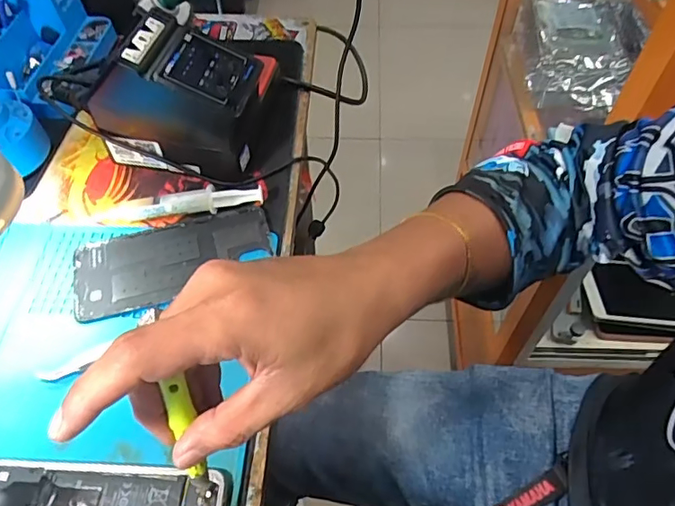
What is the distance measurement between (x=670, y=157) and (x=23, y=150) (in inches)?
19.47

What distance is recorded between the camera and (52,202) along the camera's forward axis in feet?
1.50

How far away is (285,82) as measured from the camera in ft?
1.75

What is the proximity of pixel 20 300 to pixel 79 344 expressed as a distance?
6.8cm

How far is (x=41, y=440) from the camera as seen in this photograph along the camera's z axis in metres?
0.33

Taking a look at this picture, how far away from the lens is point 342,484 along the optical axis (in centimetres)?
51.0

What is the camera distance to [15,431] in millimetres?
335

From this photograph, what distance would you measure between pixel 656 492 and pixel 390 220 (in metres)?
1.04

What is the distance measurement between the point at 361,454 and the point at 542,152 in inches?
12.40

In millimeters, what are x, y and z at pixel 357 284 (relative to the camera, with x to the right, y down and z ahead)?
(10, 15, 247)

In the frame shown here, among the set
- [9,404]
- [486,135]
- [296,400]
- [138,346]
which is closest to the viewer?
[138,346]

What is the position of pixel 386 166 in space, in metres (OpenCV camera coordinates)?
(0.130, -0.230, 1.380)

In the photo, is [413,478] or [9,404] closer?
[9,404]

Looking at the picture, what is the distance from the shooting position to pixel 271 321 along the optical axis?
0.21 m

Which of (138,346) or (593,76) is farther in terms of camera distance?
(593,76)

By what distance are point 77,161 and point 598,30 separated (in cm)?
67.8

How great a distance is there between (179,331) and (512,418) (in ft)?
1.23

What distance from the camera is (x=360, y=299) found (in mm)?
241

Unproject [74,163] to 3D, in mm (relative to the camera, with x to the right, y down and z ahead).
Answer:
(-244, -83, 481)

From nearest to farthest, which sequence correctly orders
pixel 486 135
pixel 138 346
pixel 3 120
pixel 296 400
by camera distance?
1. pixel 138 346
2. pixel 296 400
3. pixel 3 120
4. pixel 486 135

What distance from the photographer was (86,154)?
1.599 feet

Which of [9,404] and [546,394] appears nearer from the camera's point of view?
[9,404]

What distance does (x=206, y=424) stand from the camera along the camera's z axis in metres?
0.23
